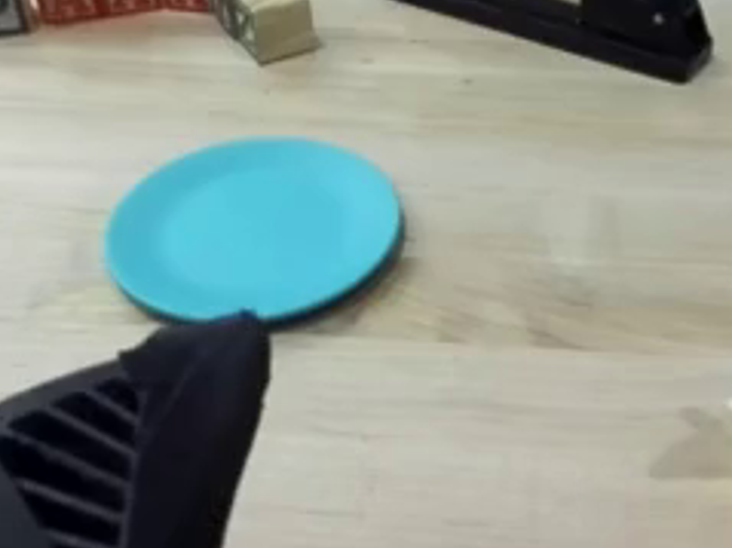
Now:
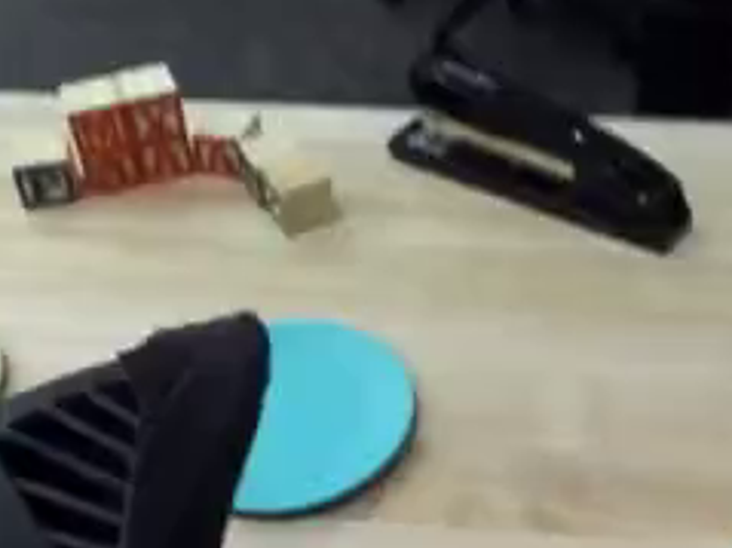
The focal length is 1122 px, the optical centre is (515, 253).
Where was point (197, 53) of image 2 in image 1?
hidden
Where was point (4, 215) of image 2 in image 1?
out of view
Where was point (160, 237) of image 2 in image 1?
[120, 65]
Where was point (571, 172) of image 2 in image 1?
out of view
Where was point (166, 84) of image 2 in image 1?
out of view
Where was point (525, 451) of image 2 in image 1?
[526, 269]
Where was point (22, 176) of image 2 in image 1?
out of view
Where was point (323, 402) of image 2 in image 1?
[296, 218]
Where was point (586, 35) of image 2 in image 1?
out of view
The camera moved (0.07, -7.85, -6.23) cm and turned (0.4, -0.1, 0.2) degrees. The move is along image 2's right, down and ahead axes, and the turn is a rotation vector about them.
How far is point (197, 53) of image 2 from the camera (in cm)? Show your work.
Match in image 1: hidden, so can't triangulate
Depth by eye ≈ 249.1 cm
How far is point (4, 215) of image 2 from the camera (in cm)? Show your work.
Match in image 1: out of view, so can't triangulate
Depth by eye ≈ 62.6 cm
